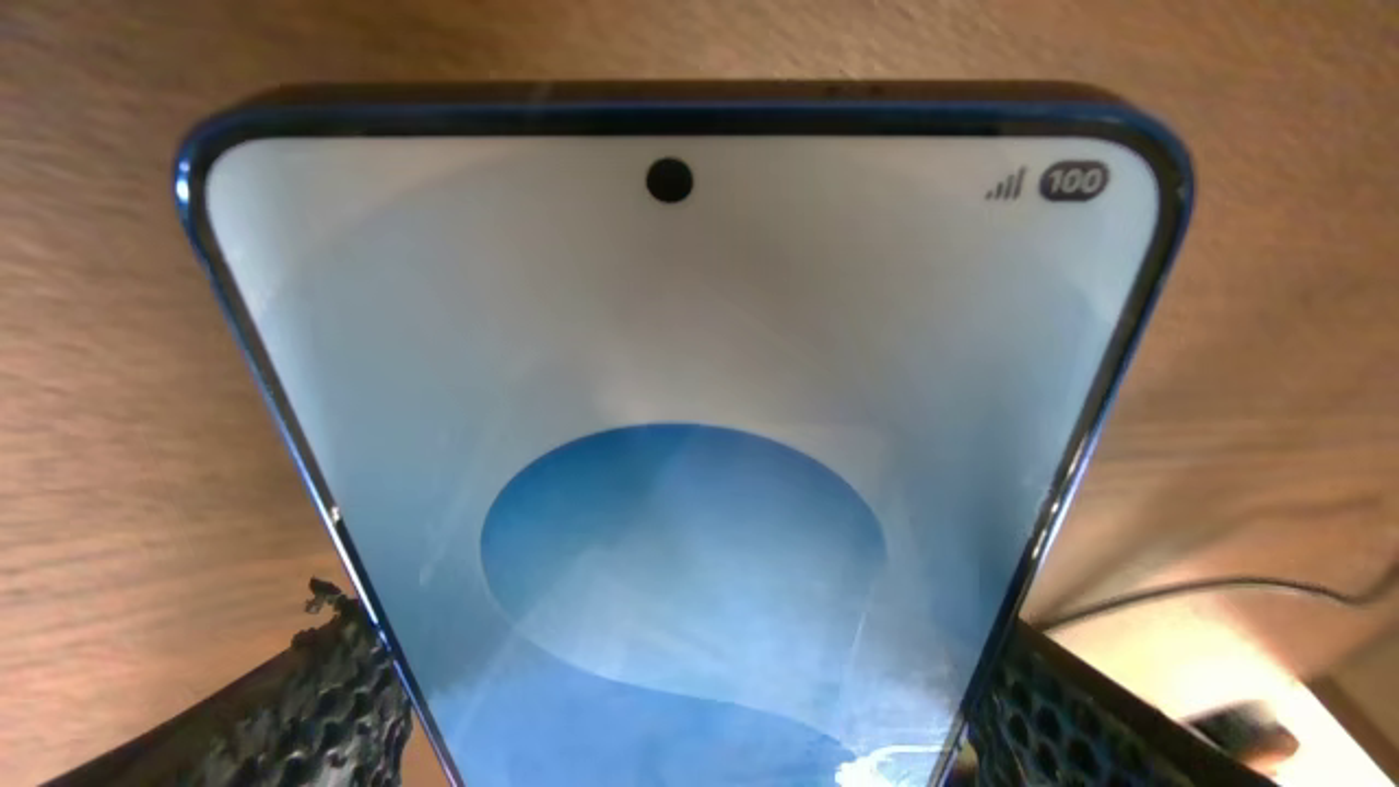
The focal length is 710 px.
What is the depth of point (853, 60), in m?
0.118
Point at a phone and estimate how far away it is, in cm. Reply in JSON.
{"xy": [687, 337], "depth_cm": 6.0}
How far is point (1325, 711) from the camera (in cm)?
73.7
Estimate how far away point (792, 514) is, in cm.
7.2
